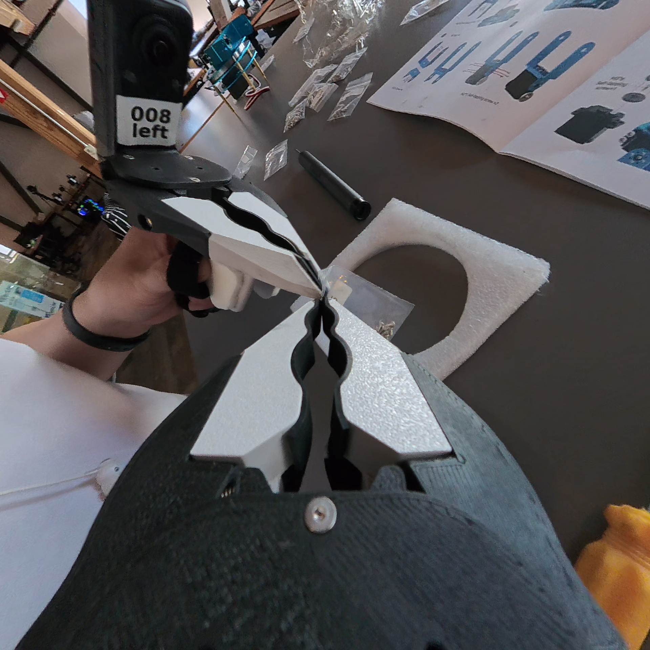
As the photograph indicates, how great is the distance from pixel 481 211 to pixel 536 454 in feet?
0.474

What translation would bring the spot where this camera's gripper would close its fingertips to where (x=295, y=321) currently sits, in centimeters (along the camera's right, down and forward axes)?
(-1.1, 1.2, -4.0)

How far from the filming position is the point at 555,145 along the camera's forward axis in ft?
0.552

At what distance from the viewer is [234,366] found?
90mm

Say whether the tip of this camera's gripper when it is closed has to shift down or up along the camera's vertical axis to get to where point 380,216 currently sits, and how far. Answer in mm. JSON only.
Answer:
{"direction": "up", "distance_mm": 70}

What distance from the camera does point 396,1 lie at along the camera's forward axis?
1.296 ft

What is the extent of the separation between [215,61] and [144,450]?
719 millimetres

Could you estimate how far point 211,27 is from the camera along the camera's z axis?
498.2cm

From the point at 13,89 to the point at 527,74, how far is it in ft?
13.037

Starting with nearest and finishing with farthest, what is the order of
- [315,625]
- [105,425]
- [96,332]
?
1. [315,625]
2. [105,425]
3. [96,332]

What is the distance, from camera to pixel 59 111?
2562 millimetres

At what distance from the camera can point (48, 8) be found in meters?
4.451

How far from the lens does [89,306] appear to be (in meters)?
0.215

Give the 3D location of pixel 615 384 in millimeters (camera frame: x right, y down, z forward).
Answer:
(119, 24, 112)

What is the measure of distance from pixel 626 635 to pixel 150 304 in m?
0.276

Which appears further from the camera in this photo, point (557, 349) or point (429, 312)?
point (429, 312)

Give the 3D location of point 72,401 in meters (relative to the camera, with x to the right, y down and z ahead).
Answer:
(-0.185, 0.056, 0.200)

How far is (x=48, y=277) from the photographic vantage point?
10.411 feet

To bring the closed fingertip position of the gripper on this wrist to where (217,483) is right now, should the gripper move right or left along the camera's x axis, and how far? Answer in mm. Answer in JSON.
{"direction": "left", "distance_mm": 22}

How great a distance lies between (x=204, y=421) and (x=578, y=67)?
299mm

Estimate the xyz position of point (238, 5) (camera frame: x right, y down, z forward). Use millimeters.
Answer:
(-1092, -4015, 3428)

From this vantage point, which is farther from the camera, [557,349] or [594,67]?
[594,67]

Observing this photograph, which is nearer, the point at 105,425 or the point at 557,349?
the point at 557,349

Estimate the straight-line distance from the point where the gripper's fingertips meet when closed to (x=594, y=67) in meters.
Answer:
0.233

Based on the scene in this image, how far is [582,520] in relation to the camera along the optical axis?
101 mm

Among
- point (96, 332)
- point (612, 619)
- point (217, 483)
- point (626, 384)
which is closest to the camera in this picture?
point (217, 483)

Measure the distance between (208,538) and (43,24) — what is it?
26.769ft
